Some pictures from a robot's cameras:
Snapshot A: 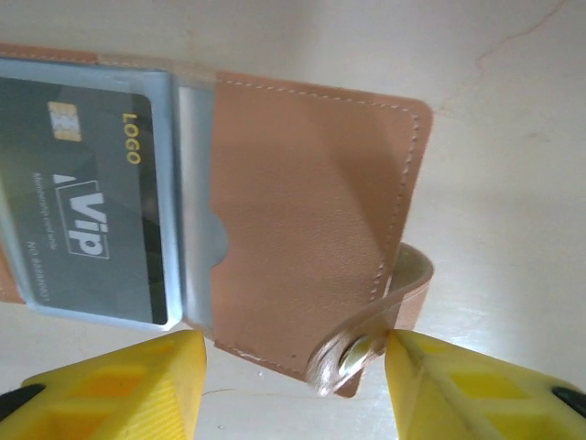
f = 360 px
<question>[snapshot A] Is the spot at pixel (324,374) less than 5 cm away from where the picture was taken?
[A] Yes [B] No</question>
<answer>[B] No</answer>
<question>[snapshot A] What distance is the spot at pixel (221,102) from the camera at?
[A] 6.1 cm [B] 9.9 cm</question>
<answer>[B] 9.9 cm</answer>
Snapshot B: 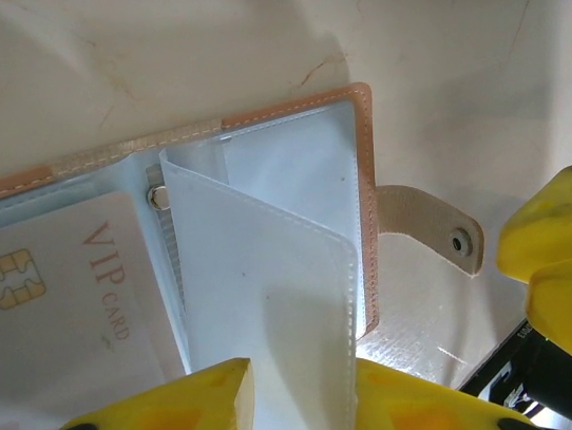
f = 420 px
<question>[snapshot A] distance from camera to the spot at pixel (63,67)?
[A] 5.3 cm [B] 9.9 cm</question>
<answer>[B] 9.9 cm</answer>
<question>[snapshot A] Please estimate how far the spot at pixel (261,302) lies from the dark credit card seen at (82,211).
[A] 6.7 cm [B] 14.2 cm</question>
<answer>[A] 6.7 cm</answer>
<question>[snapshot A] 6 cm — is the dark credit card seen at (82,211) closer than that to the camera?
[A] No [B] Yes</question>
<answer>[A] No</answer>
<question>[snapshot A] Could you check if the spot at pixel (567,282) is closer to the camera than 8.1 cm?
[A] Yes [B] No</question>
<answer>[B] No</answer>
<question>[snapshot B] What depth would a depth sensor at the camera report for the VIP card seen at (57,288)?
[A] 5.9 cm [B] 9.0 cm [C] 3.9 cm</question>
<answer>[B] 9.0 cm</answer>
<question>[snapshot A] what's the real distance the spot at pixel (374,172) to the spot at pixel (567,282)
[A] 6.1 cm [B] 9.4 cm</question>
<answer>[B] 9.4 cm</answer>
